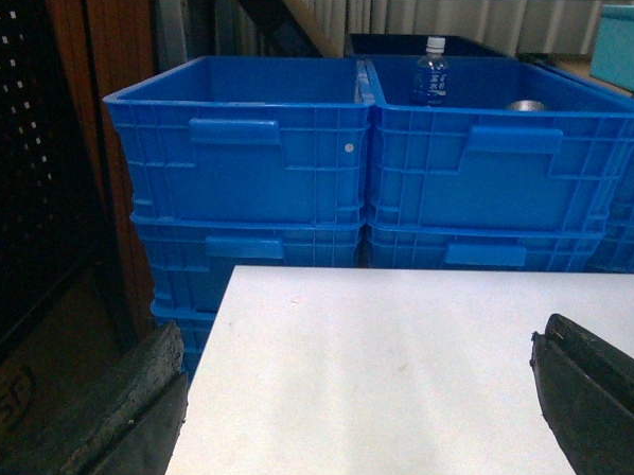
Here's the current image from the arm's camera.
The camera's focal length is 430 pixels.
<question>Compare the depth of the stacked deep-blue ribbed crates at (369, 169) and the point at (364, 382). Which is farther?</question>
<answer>the stacked deep-blue ribbed crates at (369, 169)</answer>
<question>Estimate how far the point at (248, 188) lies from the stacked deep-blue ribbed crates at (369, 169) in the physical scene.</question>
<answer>about 15.7 centimeters</answer>
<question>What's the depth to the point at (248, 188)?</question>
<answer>about 53.3 centimeters</answer>
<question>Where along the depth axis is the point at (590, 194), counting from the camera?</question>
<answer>about 52.0 centimeters</answer>
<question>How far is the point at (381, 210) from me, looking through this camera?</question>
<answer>about 55.2 centimeters</answer>
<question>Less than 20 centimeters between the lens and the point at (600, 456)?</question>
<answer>yes</answer>
